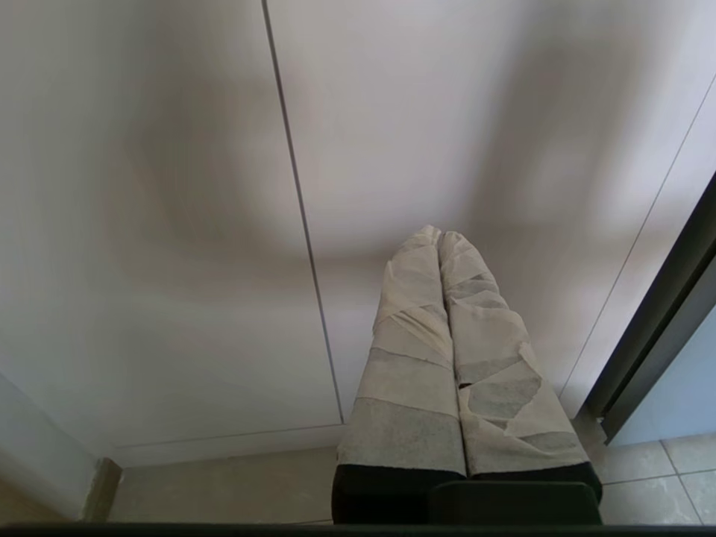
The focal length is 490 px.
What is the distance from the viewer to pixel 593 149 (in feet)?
1.76

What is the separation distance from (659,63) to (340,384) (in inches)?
26.13

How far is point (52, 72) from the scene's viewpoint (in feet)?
1.41

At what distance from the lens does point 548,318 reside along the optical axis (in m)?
0.78

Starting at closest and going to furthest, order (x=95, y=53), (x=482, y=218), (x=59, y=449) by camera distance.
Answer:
(x=95, y=53), (x=482, y=218), (x=59, y=449)

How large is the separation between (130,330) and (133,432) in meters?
0.32

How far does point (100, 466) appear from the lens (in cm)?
96.8

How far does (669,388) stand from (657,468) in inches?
10.91

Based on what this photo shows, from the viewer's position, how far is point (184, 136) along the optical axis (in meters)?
0.48

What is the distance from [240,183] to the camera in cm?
52.9

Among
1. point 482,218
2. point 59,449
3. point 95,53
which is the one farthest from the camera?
point 59,449

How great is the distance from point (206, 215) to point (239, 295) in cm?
14.1

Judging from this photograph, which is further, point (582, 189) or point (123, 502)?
point (123, 502)

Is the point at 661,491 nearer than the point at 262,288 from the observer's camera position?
No

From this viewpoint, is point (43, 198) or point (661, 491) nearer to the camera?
point (43, 198)

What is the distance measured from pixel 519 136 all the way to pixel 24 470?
0.87 metres

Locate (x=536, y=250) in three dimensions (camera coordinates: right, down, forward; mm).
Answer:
(246, -25, 650)

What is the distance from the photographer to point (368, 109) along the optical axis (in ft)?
1.57

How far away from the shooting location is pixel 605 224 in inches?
24.65

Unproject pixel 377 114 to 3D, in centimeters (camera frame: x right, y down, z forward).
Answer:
(2.1, -15.2, 48.2)

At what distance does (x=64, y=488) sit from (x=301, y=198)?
2.330 feet

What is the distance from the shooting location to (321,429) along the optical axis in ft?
3.25

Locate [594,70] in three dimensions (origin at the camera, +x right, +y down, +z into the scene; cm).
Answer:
(23.6, -19.7, 46.6)
